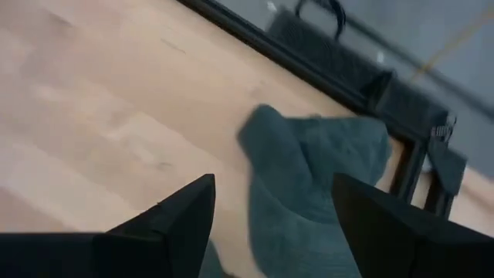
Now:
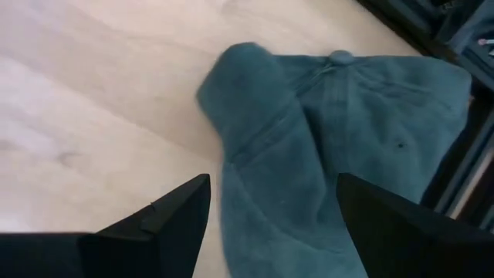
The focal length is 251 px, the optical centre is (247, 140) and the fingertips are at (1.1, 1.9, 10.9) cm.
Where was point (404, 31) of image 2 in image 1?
[349, 106]
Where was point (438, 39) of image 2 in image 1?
[368, 109]
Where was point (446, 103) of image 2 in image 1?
[373, 135]
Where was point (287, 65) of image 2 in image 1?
[287, 120]
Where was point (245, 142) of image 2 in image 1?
[264, 160]
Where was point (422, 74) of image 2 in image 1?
[359, 124]
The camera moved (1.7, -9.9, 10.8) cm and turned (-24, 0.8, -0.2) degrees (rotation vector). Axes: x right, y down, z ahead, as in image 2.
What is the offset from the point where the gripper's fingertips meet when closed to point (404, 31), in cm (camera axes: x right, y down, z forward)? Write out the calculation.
Same point in image 1: (349, 106)
Lens distortion: small
With the camera's turn undone = (349, 106) rotated by (24, -0.8, 0.2) degrees = (362, -14)
Disparity in y = -14 - 31 = -45 px
Pixels from centre = -14 - 140 = -154 px
Depth = (focal length * move down - pixels from centre * move ahead) / disparity = (251 * (-9.9) - (-154) * 10.8) / (-45) = (-2484.9 - (-1663.2)) / (-45) = -821.7 / (-45) = 18.3 cm
Right of the camera ~ 11.6 cm
Down from the camera ~ -8.0 cm
From the fingertips = (right, down, depth) - fingertips = (11.6, -8.0, 18.3) - (1.1, 1.9, 10.9) = (10.5, -9.9, 7.4) cm
Between the fingers? no
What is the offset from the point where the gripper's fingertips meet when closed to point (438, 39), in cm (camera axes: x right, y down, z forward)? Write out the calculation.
Same point in image 1: (368, 109)
Lens distortion: small
With the camera's turn undone = (368, 109) rotated by (24, -0.8, 0.2) degrees = (383, -10)
Disparity in x = 383 - 438 = -55 px
Pixels from centre = 383 - 247 = 136 px
Depth = (focal length * move right - pixels from centre * move ahead) / disparity = (251 * 1.7 - 136 * 10.8) / (-55) = (426.7 - 1468.8) / (-55) = -1042.1 / (-55) = 18.9 cm
Right of the camera ~ 14.5 cm
Down from the camera ~ -7.7 cm
From the fingertips = (right, down, depth) - fingertips = (14.5, -7.7, 18.9) - (1.1, 1.9, 10.9) = (13.4, -9.6, 8.0) cm
Between the fingers? no
